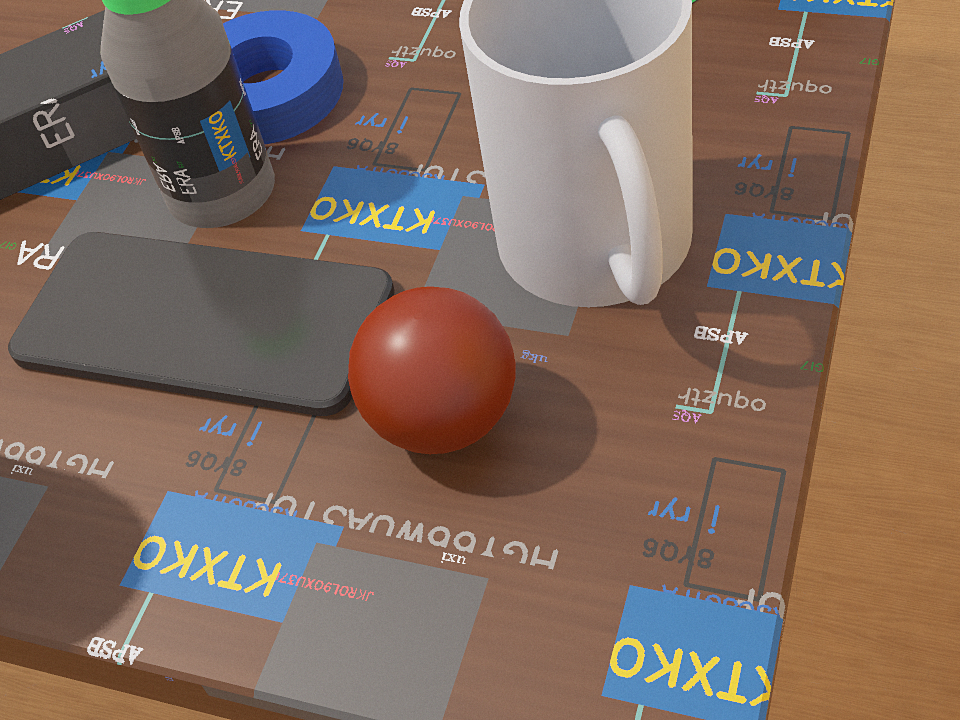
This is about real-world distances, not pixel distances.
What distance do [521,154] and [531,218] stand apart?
3.0 centimetres

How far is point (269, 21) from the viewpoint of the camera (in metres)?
0.594

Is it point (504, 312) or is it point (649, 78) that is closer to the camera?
point (649, 78)

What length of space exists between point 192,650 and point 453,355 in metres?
0.127

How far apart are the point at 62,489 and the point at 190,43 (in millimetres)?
169

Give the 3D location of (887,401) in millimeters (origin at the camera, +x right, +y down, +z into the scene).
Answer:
(457, 47, 1469)

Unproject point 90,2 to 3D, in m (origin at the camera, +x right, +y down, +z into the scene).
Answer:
(-0.195, -0.179, 0.655)

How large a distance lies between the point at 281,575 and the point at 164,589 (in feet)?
0.131

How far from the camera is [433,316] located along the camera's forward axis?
0.422 metres

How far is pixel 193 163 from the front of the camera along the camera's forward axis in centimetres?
51.4

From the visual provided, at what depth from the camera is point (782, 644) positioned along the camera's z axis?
4.285ft

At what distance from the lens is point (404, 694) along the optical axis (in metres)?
0.403

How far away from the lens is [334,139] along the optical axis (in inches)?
22.33

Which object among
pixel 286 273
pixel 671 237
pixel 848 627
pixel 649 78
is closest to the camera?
pixel 649 78

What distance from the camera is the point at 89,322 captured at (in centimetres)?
50.7

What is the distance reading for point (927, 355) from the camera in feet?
4.923

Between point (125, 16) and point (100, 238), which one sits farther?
point (100, 238)
